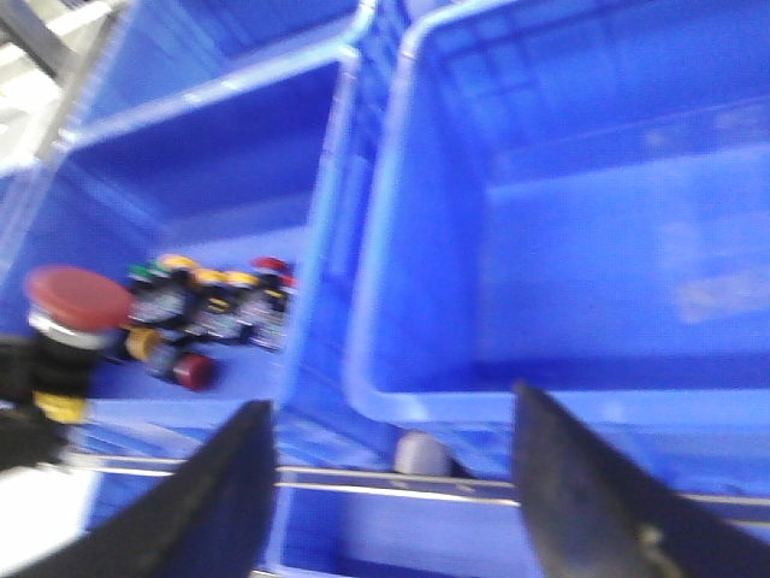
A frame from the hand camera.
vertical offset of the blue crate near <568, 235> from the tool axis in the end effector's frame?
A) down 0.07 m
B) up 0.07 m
A) down 0.07 m

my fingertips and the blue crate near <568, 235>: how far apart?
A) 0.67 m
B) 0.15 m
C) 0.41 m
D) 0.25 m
C) 0.41 m

